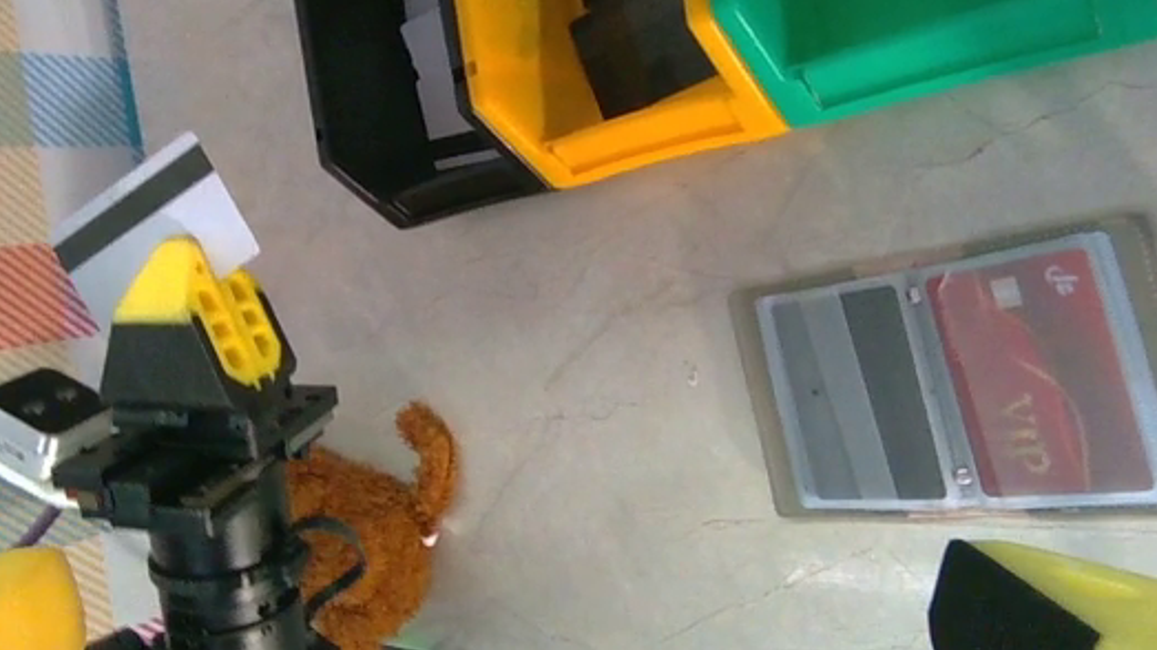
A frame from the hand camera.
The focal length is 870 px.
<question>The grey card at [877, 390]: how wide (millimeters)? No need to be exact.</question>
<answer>59</answer>
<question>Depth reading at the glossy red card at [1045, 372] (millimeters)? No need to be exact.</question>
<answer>309</answer>
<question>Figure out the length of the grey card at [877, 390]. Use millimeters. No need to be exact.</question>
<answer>89</answer>
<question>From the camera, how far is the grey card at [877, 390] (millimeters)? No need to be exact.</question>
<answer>349</answer>
